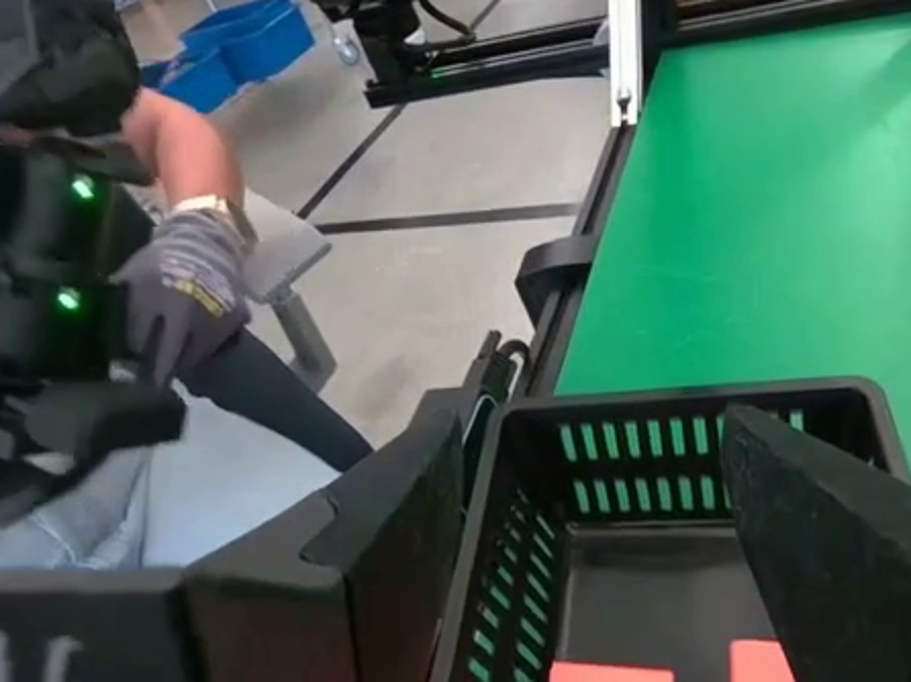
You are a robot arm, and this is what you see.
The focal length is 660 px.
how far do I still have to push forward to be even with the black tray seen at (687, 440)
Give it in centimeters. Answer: 8.6
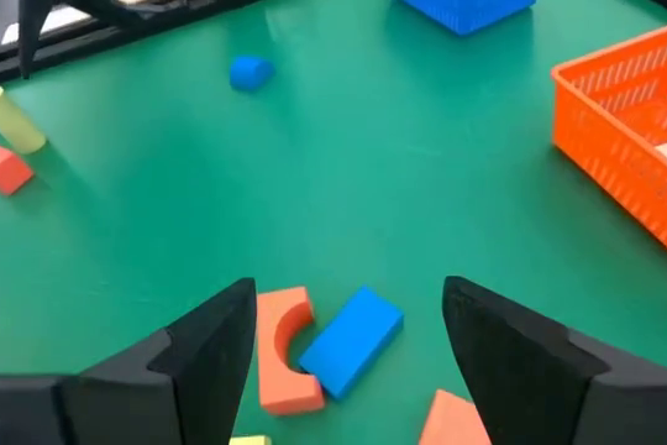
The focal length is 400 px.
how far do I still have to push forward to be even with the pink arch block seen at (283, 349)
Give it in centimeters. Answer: 8.9
